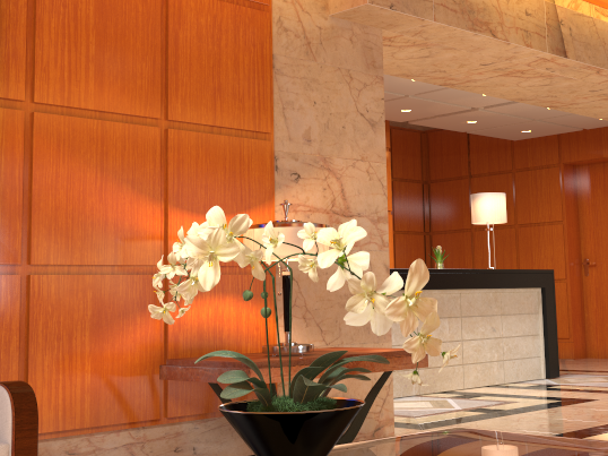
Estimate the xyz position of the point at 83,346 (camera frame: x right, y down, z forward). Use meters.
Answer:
(-1.10, 0.59, 5.11)

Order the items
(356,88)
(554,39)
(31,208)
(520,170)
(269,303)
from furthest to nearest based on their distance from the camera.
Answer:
1. (520,170)
2. (554,39)
3. (356,88)
4. (269,303)
5. (31,208)

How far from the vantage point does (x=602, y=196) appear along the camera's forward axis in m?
13.7

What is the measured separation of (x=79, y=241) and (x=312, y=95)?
1.94 meters

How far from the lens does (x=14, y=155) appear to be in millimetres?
4912

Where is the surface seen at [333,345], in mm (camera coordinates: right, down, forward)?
(191, 733, 6353)

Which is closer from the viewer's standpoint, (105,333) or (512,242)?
(105,333)

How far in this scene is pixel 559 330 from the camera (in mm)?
13753

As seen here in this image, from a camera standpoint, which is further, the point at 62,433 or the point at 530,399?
the point at 530,399

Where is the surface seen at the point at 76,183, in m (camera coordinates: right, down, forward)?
(-1.15, -0.23, 5.13)

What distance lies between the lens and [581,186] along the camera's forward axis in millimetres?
13958

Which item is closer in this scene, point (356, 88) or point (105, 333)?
point (105, 333)

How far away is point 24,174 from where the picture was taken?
4.96 metres

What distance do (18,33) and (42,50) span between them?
144 mm

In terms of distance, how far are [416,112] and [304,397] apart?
29.9 feet

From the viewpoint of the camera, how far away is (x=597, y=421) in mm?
7011

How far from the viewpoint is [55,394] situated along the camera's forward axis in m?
5.00

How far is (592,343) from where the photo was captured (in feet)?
45.2

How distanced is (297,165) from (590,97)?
4296 mm

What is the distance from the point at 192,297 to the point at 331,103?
14.3ft

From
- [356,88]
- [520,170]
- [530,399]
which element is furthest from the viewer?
[520,170]

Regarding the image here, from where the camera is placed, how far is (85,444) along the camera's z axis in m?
5.14

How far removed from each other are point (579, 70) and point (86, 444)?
5.18 meters
